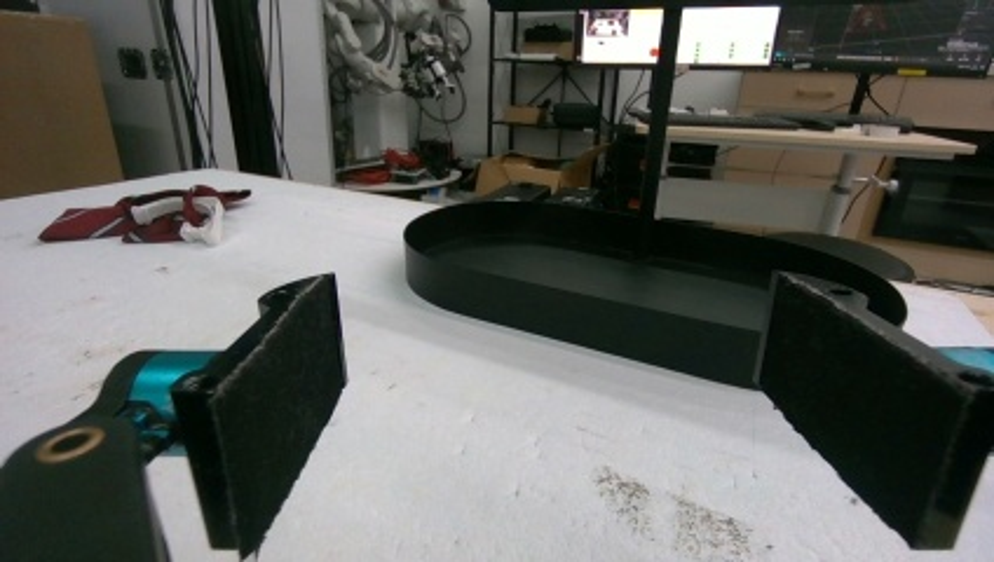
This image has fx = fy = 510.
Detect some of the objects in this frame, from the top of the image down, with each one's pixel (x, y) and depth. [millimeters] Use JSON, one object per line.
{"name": "computer monitor", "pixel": [709, 36], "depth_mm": 1548}
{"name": "computer monitor", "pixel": [952, 38], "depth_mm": 1359}
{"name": "cardboard box", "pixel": [561, 50], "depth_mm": 2907}
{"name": "wooden drawer cabinet", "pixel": [809, 92], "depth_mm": 2084}
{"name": "wooden drawer cabinet", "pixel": [929, 101], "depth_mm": 1853}
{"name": "cardboard box", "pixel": [514, 113], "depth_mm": 3062}
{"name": "black keyboard", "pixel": [676, 118], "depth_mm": 1449}
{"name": "black keyboard", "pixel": [903, 125], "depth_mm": 1373}
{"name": "cardboard box", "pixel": [57, 129], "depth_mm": 1617}
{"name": "wooden drawer cabinet", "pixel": [824, 167], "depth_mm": 2138}
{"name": "cardboard box", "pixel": [495, 172], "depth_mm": 2824}
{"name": "white desk", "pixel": [413, 186], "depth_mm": 2756}
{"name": "white desk", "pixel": [779, 207], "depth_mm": 1737}
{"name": "red and white cloth", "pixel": [195, 214], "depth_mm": 416}
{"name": "black oval tray", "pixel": [688, 298], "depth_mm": 329}
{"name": "white desk", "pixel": [451, 436], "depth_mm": 200}

